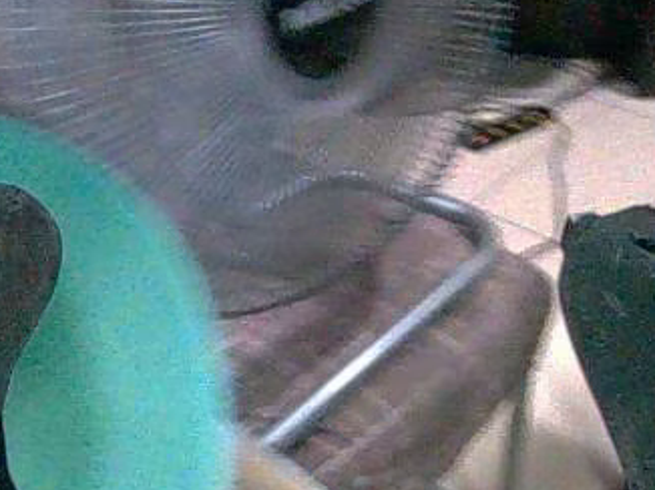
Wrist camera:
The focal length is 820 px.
the depth at the spot at 111,17? Use a full sentence.
The distance between the lens and the spot at 111,17 is 42.7 cm.
which one closer to camera, the spot at 631,290 or the spot at 455,117? Use a full sentence.
Between the spot at 631,290 and the spot at 455,117, the one that comes first in depth is the spot at 631,290.
How far is the spot at 111,17 away from the spot at 457,402? Use a full sentence.
The vector from the spot at 111,17 to the spot at 457,402 has a length of 42.3 cm.
So how far away from us is the spot at 467,368 in this picture? Use a full sentence.
The distance from the camera to the spot at 467,368 comes out to 69.5 cm.
Between the spot at 432,466 and the spot at 467,368, what's the distance? Use a full sentence.
distance from the spot at 432,466 to the spot at 467,368 is roughly 8.4 cm
Distance of the spot at 457,402 from the lens? Use a full sentence.
The spot at 457,402 sits 69.1 cm from the camera.
